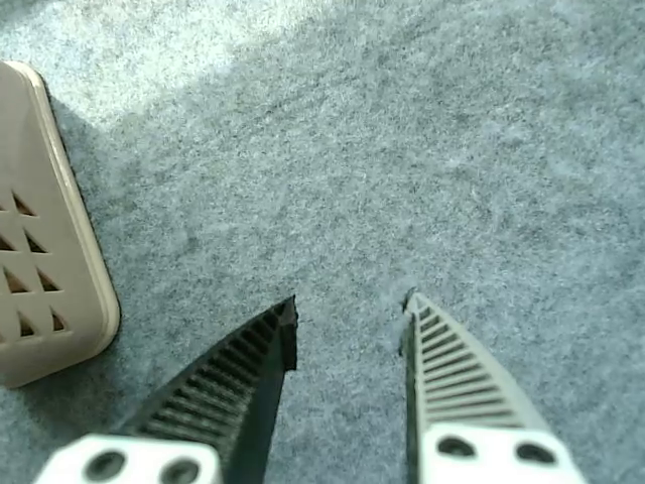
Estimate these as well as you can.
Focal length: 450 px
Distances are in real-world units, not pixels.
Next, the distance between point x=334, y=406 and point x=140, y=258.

approximately 10.5 centimetres

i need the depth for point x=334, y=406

approximately 18.5 centimetres

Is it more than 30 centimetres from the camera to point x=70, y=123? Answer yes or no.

no

